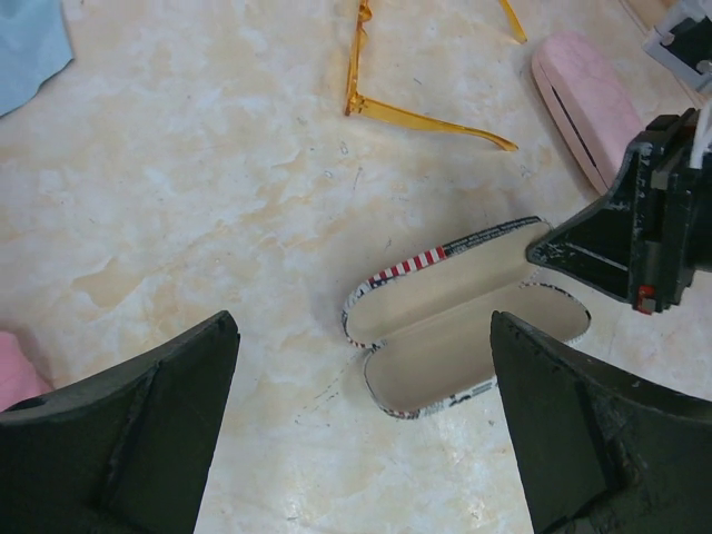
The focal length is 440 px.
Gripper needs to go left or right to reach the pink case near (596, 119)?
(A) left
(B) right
B

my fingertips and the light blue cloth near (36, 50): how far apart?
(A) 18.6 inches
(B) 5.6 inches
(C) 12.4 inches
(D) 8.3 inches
C

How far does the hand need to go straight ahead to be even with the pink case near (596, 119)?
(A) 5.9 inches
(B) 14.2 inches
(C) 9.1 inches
C

